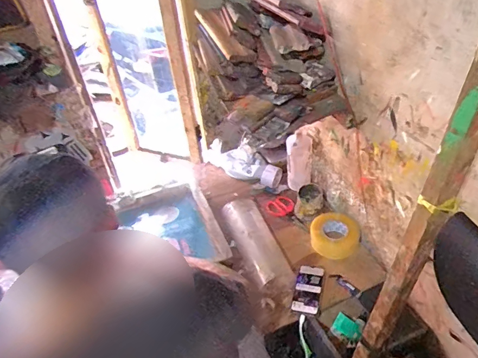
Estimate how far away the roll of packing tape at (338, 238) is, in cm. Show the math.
Edge pixels: (309, 235), (360, 235)
Actual size ~ 15.7 cm
Apparent size = 360 - 309 = 51 px
Focal length ~ 390 px
Distance from the camera = focal length * actual size / apparent size = 390 * 15.7 / 51 = 120.1 cm
